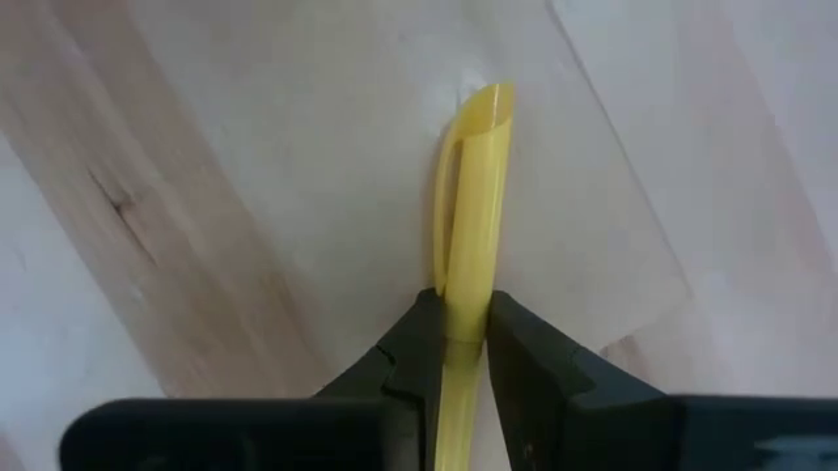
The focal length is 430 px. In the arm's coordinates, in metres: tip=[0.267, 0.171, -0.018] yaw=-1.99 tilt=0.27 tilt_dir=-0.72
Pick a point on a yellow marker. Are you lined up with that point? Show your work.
Yellow marker: at (468, 249)
Where the gripper would land: (462, 310)
Error right in the picture ≈ -0.001 m
Error up in the picture ≈ 0.017 m
Picture right, in the arm's axes = (cos(yaw), sin(yaw)) = (cos(-1.99), sin(-1.99)) = (-0.407, -0.913)
Picture up, in the arm's axes = (-sin(yaw), cos(yaw)) = (0.913, -0.407)
Move = error right × picture right + error up × picture up = -0.001 × (-0.407, -0.913) + 0.017 × (0.913, -0.407) = (0.016, -0.006) m
Target = tip + move = (0.267, 0.171) + (0.016, -0.006) = (0.283, 0.165) m
Distance to move = √(0.016² + (-0.006)²) = 0.017 m
Lined up (within 0.02 m)? 0.017 < 0.02, so yes
